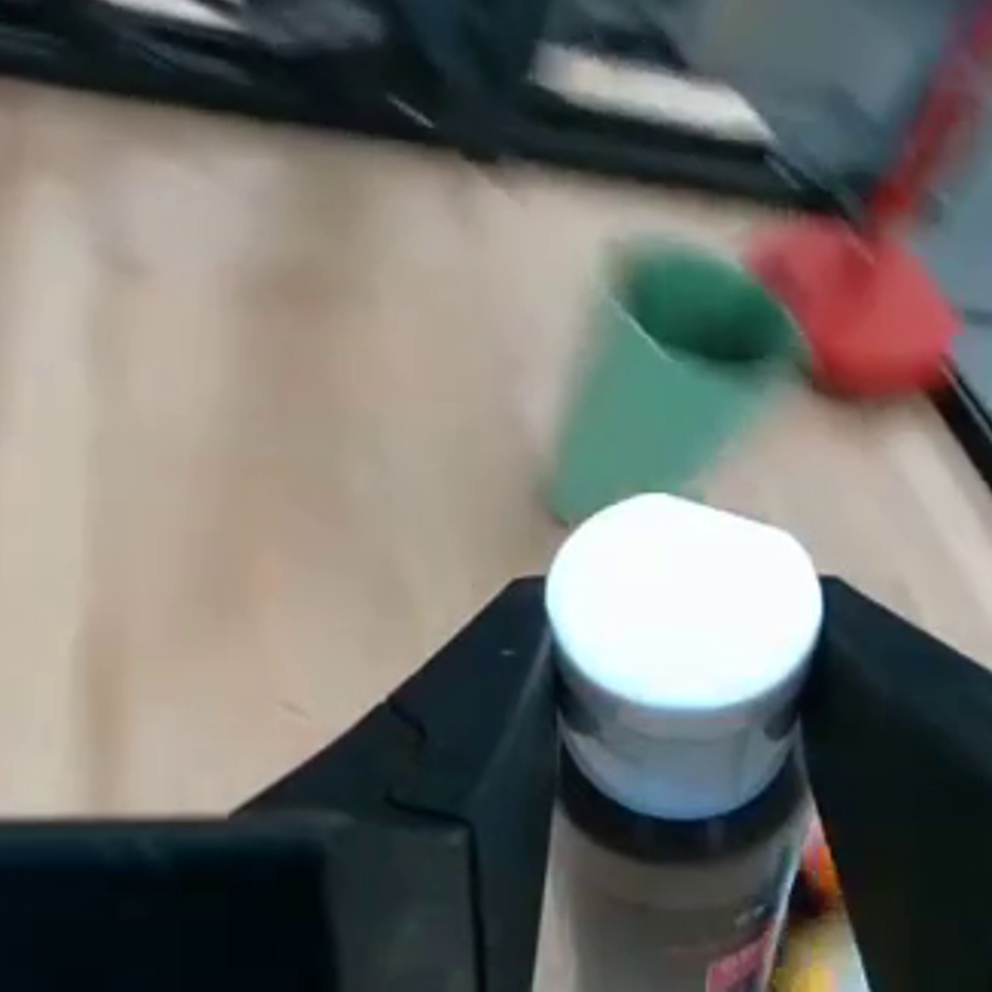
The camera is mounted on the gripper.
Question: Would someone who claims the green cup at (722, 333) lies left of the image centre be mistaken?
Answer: yes

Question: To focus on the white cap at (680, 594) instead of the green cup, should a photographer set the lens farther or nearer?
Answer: nearer

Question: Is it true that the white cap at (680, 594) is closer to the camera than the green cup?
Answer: yes

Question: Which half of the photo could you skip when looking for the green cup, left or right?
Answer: left

